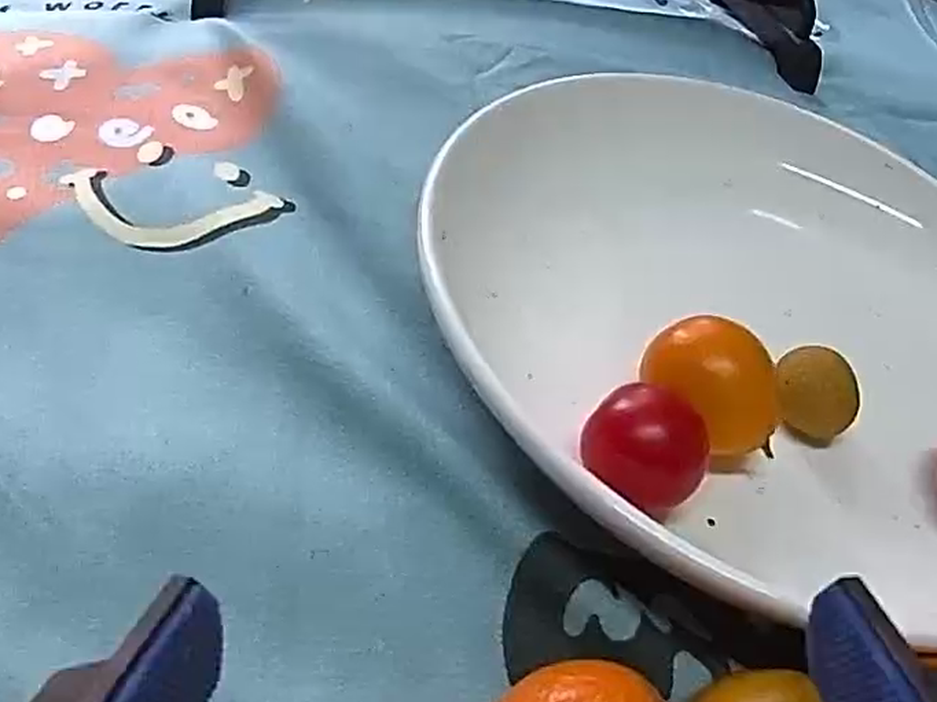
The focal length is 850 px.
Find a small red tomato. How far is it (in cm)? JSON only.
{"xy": [645, 445], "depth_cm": 19.3}
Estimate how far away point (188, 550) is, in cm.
18.1
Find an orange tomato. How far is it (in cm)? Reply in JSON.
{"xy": [710, 383], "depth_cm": 21.2}
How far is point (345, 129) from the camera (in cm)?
31.5
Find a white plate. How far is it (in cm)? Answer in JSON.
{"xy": [511, 253], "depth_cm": 27.0}
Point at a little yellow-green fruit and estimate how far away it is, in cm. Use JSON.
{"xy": [816, 390], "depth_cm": 23.3}
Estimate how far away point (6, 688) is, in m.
0.145
